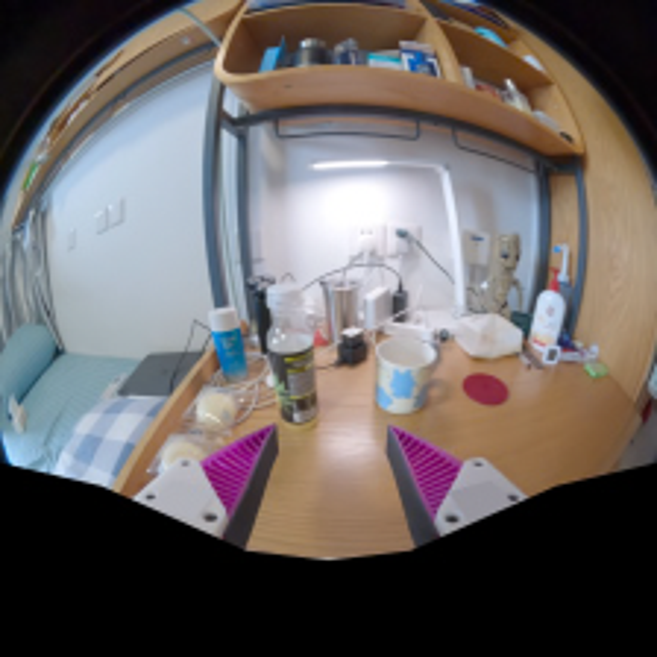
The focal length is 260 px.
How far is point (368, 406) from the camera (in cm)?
36.3
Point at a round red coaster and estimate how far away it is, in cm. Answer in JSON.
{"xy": [485, 388], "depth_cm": 36.7}
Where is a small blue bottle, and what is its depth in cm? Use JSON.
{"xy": [224, 324], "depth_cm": 37.4}
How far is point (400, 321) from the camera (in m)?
0.56
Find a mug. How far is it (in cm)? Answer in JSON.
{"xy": [403, 388], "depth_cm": 31.5}
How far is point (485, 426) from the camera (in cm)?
29.0
